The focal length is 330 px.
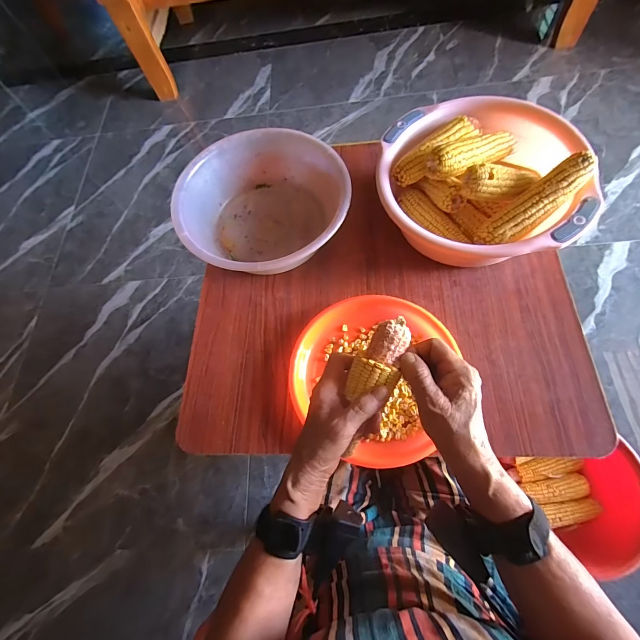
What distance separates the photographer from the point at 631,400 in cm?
89.1

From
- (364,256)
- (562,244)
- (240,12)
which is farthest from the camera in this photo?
(240,12)

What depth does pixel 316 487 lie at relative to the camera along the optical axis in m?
0.314

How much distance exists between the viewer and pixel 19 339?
38.82 inches

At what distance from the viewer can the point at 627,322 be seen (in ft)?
3.196

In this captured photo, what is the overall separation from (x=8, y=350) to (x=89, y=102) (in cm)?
112.8

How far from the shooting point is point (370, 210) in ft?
1.905

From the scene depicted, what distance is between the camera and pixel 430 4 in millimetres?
1504

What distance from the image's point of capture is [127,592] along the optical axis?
768 mm

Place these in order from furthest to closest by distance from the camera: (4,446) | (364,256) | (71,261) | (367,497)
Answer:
(71,261) → (4,446) → (364,256) → (367,497)

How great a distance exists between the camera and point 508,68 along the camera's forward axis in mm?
1394

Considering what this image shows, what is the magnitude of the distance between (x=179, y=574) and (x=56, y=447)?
47.1cm

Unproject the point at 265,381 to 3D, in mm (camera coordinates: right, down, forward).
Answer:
(-81, 92, 489)

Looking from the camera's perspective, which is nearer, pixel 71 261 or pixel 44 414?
pixel 44 414

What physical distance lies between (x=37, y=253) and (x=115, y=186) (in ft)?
1.166

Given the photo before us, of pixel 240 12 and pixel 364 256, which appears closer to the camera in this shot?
pixel 364 256

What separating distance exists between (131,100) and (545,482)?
79.61 inches

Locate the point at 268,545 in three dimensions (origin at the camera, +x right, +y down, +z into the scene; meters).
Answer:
(-0.046, 0.204, 0.296)

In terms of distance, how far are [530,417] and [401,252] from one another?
304mm

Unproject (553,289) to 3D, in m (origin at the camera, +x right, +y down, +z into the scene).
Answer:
(0.351, -0.047, 0.492)

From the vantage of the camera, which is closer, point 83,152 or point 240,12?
point 83,152

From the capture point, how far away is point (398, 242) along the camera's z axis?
21.96 inches

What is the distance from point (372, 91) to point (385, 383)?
1.493 m
